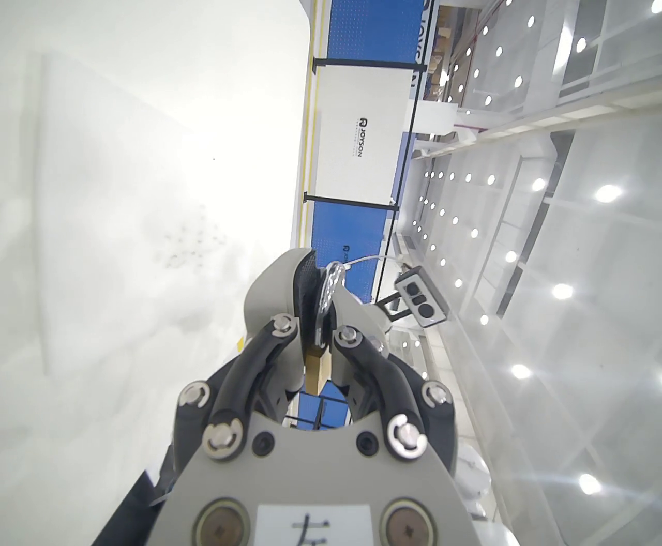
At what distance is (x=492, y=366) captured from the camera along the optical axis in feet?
18.918

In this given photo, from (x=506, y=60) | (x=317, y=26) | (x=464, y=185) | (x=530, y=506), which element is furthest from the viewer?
(x=464, y=185)

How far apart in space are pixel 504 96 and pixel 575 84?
1700 mm

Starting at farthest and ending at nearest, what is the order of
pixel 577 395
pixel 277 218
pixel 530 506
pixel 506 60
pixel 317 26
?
pixel 506 60
pixel 530 506
pixel 577 395
pixel 317 26
pixel 277 218

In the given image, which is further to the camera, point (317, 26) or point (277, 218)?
point (317, 26)

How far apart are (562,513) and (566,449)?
1.177 m

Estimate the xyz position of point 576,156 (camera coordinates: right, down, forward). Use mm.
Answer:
(4977, -2281, 4413)

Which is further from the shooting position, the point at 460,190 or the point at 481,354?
the point at 460,190

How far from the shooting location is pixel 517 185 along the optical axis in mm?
5693

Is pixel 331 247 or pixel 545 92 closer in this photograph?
pixel 331 247

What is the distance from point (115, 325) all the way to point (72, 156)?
0.423 feet

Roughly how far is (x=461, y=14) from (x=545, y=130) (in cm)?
443.2

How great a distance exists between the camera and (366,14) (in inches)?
90.86

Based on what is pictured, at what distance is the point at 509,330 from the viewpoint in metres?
5.472

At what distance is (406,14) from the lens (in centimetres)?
222.9

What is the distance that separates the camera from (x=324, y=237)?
11.288 feet

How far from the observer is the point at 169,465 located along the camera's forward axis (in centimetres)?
82.6

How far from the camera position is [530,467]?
4519 millimetres

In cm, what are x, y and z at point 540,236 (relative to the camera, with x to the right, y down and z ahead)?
(466.4, -78.5, 506.2)

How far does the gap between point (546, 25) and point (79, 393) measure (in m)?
8.326

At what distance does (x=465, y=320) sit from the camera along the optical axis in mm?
6692

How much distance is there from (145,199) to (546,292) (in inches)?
258.46

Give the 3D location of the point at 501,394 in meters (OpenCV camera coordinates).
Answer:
(4.120, 2.766, 5.436)
